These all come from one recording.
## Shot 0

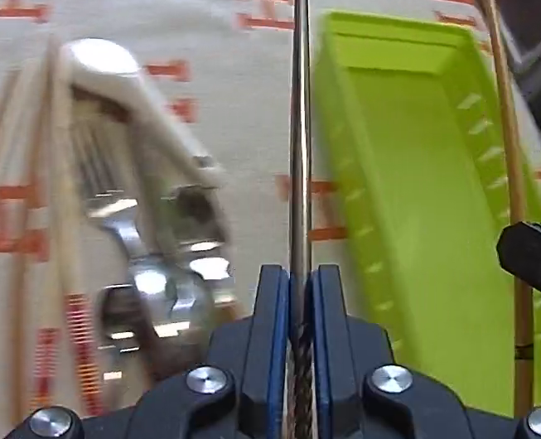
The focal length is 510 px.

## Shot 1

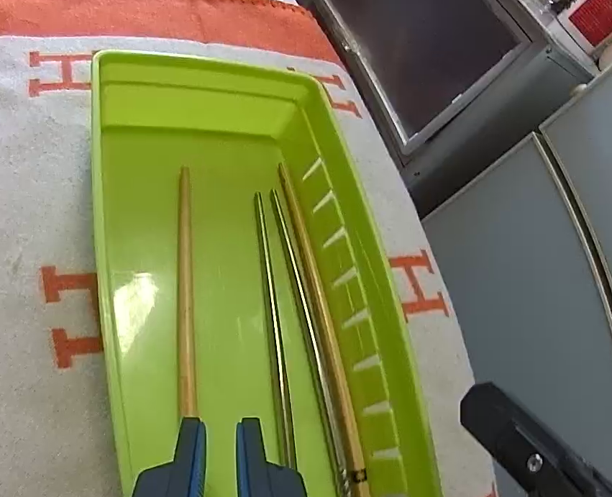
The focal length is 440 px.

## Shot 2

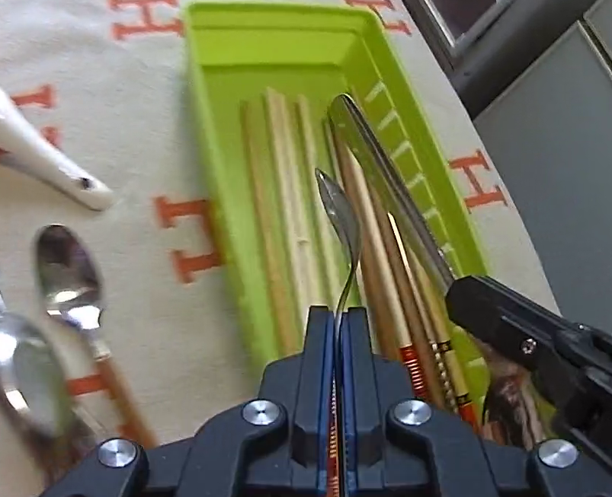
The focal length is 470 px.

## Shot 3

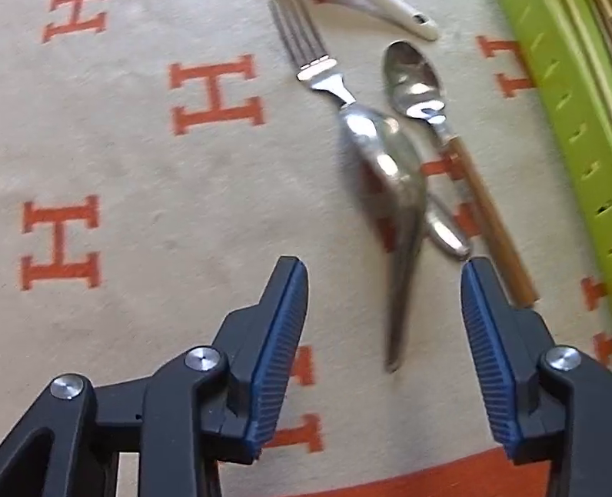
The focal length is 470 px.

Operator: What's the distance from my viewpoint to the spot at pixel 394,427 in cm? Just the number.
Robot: 18.6
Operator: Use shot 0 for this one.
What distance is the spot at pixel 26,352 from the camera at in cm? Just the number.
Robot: 21.4
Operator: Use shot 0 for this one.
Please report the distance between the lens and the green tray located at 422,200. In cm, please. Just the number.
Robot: 30.5
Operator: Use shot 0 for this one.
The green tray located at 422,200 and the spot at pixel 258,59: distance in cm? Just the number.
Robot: 13.7
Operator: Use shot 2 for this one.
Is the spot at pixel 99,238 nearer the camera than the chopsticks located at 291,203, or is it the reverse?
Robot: spot at pixel 99,238
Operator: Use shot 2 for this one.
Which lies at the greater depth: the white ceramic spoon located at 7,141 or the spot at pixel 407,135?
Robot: spot at pixel 407,135
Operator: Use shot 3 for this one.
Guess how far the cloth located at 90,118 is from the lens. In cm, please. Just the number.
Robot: 22.7
